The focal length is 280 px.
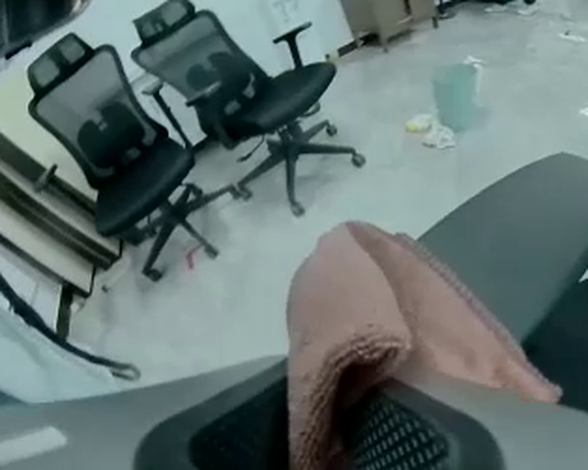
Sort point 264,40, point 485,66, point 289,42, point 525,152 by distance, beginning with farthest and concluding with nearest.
point 264,40
point 485,66
point 289,42
point 525,152

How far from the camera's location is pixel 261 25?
2.126 metres

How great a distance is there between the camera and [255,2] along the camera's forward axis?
199.4 cm

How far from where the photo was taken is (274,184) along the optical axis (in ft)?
5.180

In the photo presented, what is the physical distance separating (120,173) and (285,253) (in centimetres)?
103.5

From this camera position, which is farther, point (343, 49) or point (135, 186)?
point (343, 49)

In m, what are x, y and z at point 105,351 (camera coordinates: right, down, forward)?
(-0.986, 0.608, 1.320)

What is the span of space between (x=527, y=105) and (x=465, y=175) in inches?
27.93

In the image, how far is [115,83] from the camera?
1224 millimetres

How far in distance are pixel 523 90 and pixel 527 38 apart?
1.040 meters

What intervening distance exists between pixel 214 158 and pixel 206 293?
1.196 meters

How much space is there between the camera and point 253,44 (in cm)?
219.8

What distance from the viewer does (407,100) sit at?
1.605 m

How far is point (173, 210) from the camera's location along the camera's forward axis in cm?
145.0

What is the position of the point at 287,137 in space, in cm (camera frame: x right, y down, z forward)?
(-4.0, -50.0, 140.5)

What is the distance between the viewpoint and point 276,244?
4.247ft

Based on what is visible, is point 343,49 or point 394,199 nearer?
point 394,199
